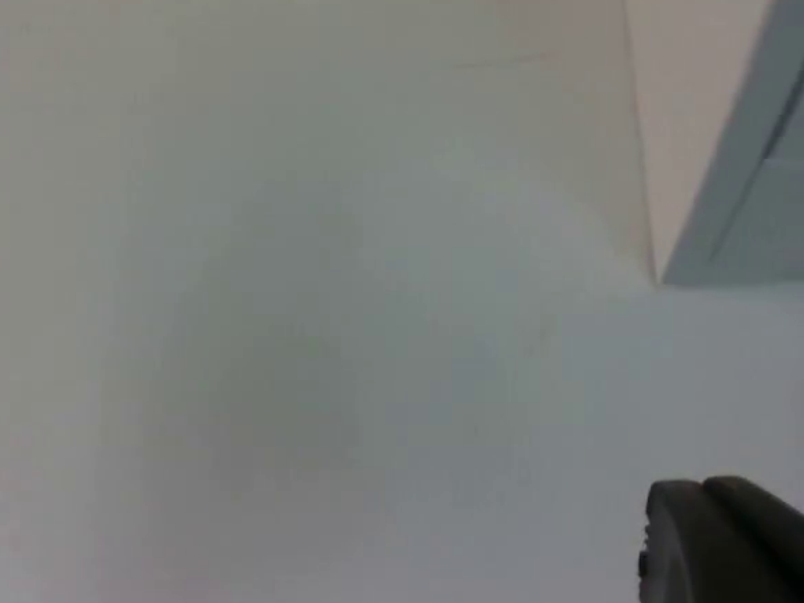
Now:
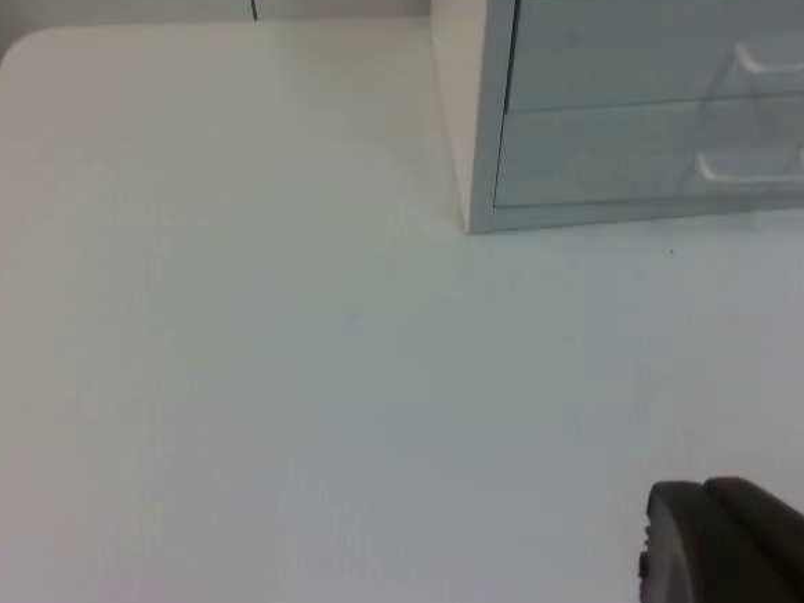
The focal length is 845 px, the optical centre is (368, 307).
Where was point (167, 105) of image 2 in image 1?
[222, 13]
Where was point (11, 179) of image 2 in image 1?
[10, 142]
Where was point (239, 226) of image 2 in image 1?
[313, 249]
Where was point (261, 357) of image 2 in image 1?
[333, 497]
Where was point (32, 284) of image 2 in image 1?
[32, 333]
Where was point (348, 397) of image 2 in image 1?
[454, 588]
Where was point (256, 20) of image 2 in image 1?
out of view
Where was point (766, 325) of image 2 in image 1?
out of view
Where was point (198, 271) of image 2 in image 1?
[252, 330]
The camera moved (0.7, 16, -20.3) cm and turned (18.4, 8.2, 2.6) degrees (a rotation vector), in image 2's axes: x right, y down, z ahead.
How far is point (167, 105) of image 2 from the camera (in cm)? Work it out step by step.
Same point in image 1: (222, 13)
Lens distortion: small
Without the rotation = (222, 13) rotated by (-18.4, -8.2, -2.6) degrees = (97, 300)
Shift in y = 300 - 105 = 195 px
Pixels from centre = 300 - 307 = -7 px
Depth = (focal length * move down - pixels from centre * move ahead) / shift = (845 * 16 - (-7) * (-20.3)) / 195 = (13520 - 142.1) / 195 = 13377.9 / 195 = 68.6 cm
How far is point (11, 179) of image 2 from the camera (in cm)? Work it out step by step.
Same point in image 1: (10, 142)
Lens distortion: small
Without the rotation = (10, 142) rotated by (-18.4, -8.2, -2.6) degrees = (-141, 435)
Shift in y = 435 - 179 = 256 px
Pixels from centre = 435 - 307 = 128 px
Depth = (focal length * move down - pixels from centre * move ahead) / shift = (845 * 16 - 128 * (-20.3)) / 256 = (13520 - (-2598.4)) / 256 = 16118.4 / 256 = 63.0 cm
